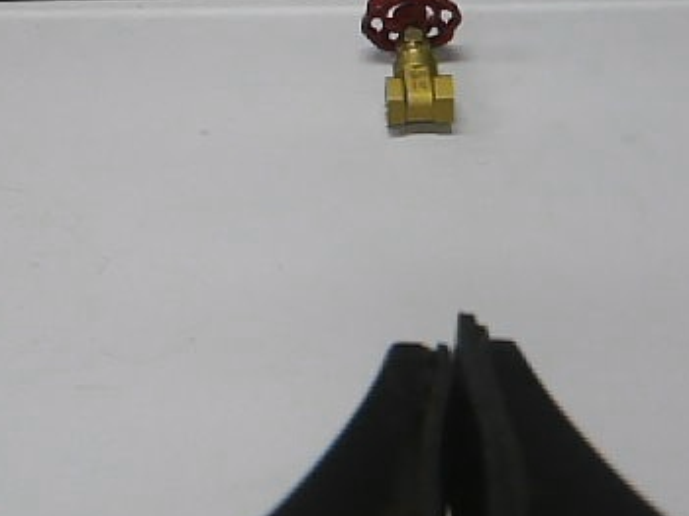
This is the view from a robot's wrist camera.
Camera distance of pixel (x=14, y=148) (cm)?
48.1 cm

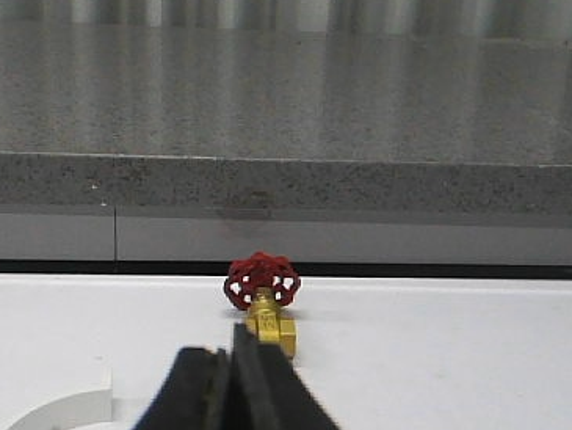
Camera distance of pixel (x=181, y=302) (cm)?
55.1 cm

